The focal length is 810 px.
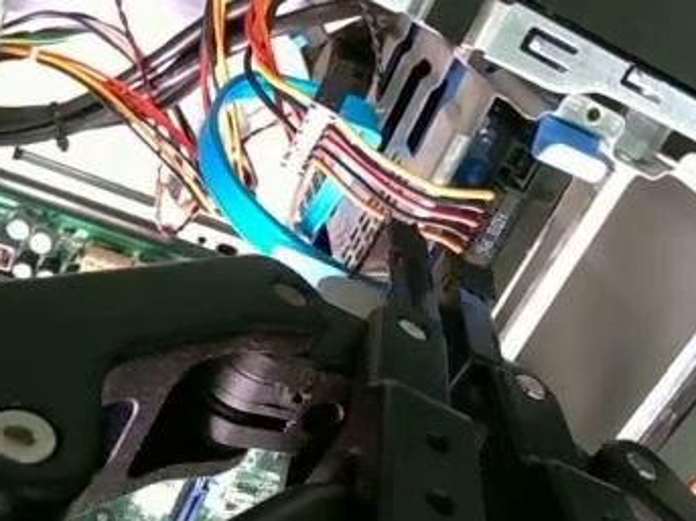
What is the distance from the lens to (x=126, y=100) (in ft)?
0.846

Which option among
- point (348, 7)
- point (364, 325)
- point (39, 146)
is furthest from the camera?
point (39, 146)

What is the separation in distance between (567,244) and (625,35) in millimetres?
60

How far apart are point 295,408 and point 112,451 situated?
0.028 metres

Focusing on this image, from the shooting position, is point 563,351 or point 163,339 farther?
point 563,351

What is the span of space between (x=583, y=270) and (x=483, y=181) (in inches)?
5.14

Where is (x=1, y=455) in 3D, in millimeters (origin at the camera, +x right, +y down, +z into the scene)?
(-29, 16, 67)

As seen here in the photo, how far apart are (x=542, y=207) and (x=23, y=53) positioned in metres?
0.172

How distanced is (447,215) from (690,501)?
99 millimetres

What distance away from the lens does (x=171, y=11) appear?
314 mm

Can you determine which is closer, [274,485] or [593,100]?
[593,100]

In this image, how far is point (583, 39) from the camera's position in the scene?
168 millimetres

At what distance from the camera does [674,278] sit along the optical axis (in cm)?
25.3

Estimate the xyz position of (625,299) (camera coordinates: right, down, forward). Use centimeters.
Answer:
(9.7, 1.4, 27.7)

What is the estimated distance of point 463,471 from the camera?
0.087 meters

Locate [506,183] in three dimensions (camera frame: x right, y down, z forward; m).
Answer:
(0.039, -0.018, 0.196)

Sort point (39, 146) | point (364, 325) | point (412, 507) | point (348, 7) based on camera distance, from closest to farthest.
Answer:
point (412, 507), point (364, 325), point (348, 7), point (39, 146)

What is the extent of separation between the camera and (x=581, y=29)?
16.7 centimetres

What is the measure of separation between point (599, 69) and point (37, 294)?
12.8 centimetres

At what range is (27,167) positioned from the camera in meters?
0.334

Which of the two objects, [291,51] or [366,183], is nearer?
[366,183]

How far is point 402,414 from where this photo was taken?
93mm

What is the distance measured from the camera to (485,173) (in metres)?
0.198
